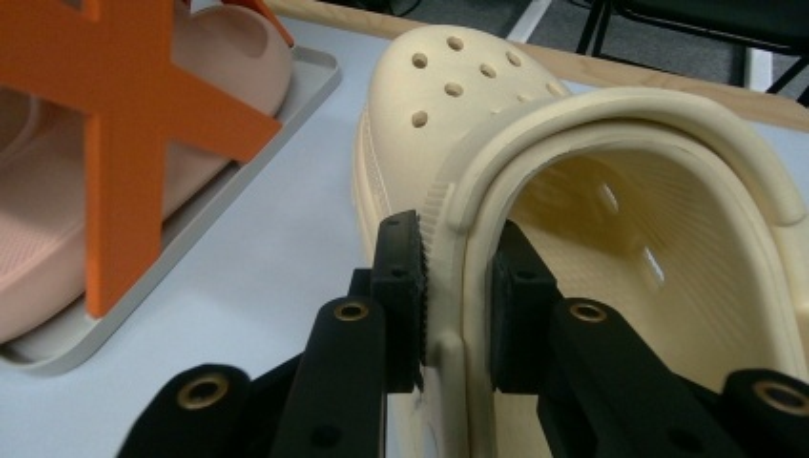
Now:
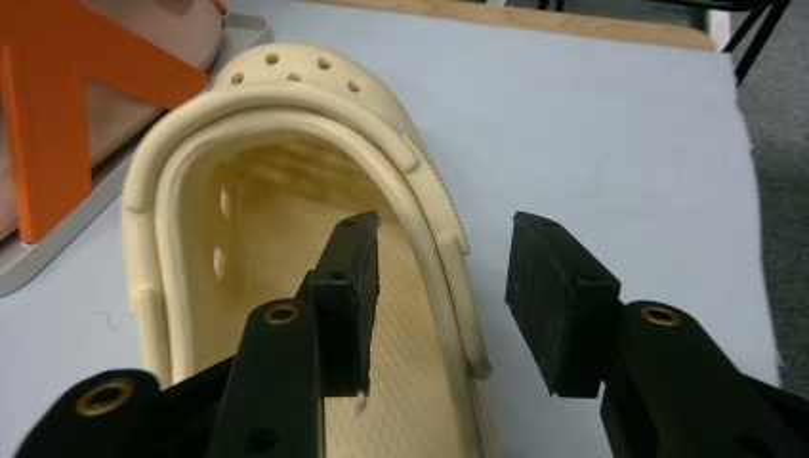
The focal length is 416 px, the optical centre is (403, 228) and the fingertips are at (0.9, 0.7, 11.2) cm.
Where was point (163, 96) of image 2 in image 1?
[234, 148]
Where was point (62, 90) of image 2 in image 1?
[143, 155]
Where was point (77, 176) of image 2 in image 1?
[147, 241]
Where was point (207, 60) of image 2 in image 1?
[276, 104]
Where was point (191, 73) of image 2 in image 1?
[263, 122]
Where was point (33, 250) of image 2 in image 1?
[98, 325]
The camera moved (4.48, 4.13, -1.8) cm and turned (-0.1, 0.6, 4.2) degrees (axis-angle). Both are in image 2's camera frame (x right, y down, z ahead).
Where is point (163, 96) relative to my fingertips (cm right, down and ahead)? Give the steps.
Same point in image 1: (234, 148)
Lens distortion: small
Corrected for the turn = (234, 148) rotated by (0.1, -0.6, -4.2) degrees = (223, 160)
Parallax in y = 160 - 96 = 64 px
Pixels from centre = 160 - 228 = -68 px
Depth = (focal length * move down - pixels from centre * move ahead) / parallax = (416 * 4.13 - (-68) * (-1.8)) / 64 = (1718.08 - 122.4) / 64 = 1595.68 / 64 = 24.9 cm
Right of the camera ~ -14.5 cm
Down from the camera ~ -8.0 cm
Offset = (right, down, depth) - fingertips = (-14.5, -8.0, 24.9) - (0.9, 0.7, 11.2) = (-15.4, -8.7, 13.7) cm
Between the fingers? no
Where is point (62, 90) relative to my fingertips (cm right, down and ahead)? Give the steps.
Same point in image 1: (143, 155)
Lens distortion: small
Corrected for the turn = (143, 155) rotated by (0.1, -0.6, -4.2) degrees = (132, 173)
Parallax in y = 173 - 90 = 83 px
Pixels from centre = 173 - 228 = -55 px
Depth = (focal length * move down - pixels from centre * move ahead) / parallax = (416 * 4.13 - (-55) * (-1.8)) / 83 = (1718.08 - 99) / 83 = 1619.08 / 83 = 19.5 cm
Right of the camera ~ -16.2 cm
Down from the camera ~ -6.5 cm
Offset = (right, down, depth) - fingertips = (-16.2, -6.5, 19.5) - (0.9, 0.7, 11.2) = (-17.1, -7.2, 8.3) cm
Between the fingers? no
